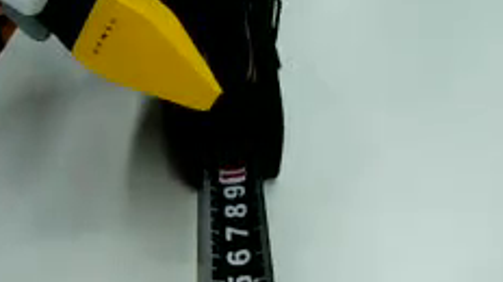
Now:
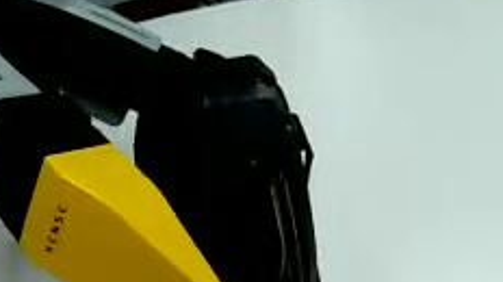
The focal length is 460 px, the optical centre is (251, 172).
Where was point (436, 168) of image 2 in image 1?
[400, 48]
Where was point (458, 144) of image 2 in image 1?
[423, 32]
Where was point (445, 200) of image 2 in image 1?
[403, 72]
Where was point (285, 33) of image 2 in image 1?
out of view
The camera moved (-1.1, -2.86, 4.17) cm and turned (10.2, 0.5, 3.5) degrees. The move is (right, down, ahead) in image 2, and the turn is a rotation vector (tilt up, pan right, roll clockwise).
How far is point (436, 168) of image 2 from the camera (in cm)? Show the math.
Same point in image 1: (400, 48)
Lens distortion: too large to triangulate
Depth by eye ≈ 21.0 cm
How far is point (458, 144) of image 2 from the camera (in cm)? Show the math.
Same point in image 1: (423, 32)
Lens distortion: too large to triangulate
Depth by eye ≈ 22.1 cm
